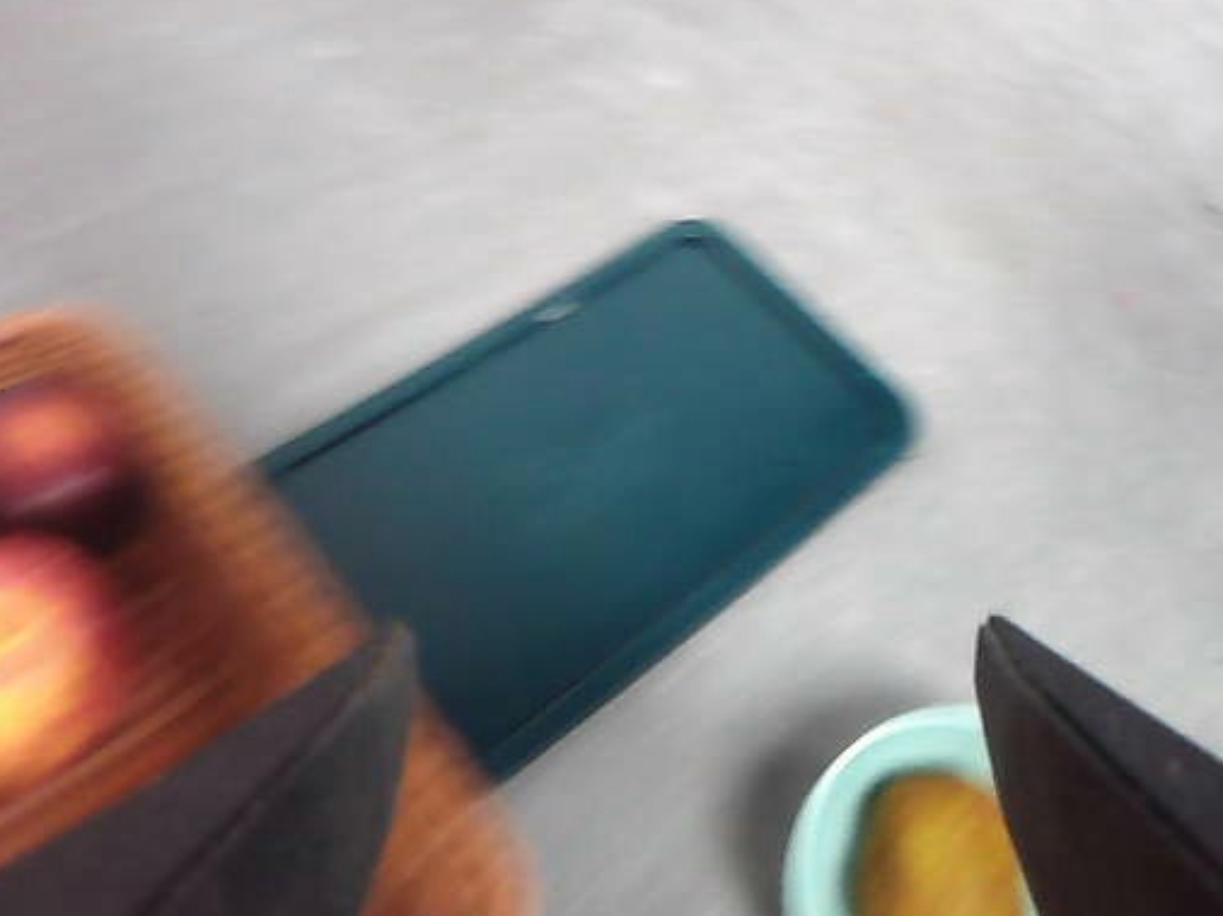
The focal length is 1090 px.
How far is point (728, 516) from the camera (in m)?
0.466
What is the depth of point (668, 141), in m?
0.588
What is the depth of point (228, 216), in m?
0.519
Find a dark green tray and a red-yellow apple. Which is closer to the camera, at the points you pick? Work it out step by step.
Dark green tray: pixel (576, 484), depth ≈ 46.4 cm
Red-yellow apple: pixel (18, 644), depth ≈ 32.6 cm
Comparison: 32.6 < 46.4
Closer: red-yellow apple
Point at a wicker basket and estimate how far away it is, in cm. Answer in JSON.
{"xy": [233, 607], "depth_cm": 39.1}
